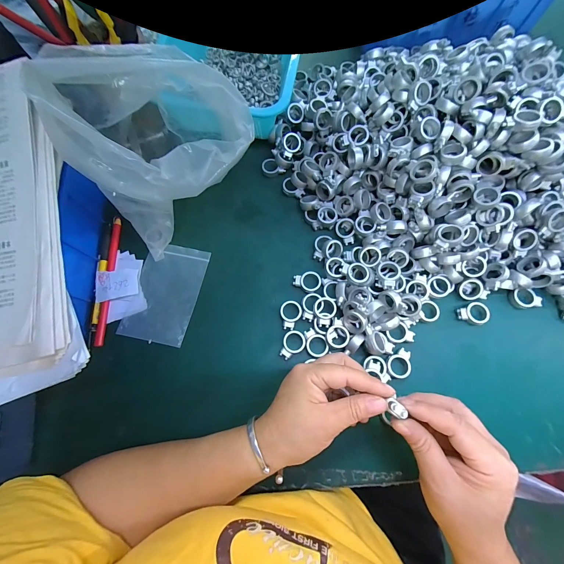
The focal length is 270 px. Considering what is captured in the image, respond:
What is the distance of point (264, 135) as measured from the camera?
0.39 metres

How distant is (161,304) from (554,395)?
46.8cm

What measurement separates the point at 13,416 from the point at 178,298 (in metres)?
0.19

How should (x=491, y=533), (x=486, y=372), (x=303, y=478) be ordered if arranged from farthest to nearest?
(x=486, y=372) → (x=303, y=478) → (x=491, y=533)

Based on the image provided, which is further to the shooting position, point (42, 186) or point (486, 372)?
point (486, 372)

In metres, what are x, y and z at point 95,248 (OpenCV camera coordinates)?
(-0.236, -0.043, 0.345)

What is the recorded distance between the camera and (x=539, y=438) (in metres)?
0.29

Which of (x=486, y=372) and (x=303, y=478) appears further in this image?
(x=486, y=372)

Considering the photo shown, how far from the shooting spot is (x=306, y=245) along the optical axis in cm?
35.9

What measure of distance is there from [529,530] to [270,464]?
3.742ft

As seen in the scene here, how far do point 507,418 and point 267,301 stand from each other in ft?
0.96

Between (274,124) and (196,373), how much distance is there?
350mm

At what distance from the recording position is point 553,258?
321mm

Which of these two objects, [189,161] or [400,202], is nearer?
[189,161]

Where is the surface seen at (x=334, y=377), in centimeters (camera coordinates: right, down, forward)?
(4.5, 8.1, 23.2)

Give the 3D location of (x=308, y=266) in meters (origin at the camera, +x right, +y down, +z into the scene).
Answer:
(0.034, -0.020, 0.350)

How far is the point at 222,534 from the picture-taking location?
18.5 centimetres

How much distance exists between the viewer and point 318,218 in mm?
354

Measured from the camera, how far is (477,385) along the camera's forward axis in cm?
30.7

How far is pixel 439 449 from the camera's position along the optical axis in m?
0.22

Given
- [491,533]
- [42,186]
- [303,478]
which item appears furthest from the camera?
[303,478]

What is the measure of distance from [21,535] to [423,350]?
364mm

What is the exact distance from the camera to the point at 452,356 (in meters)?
0.32
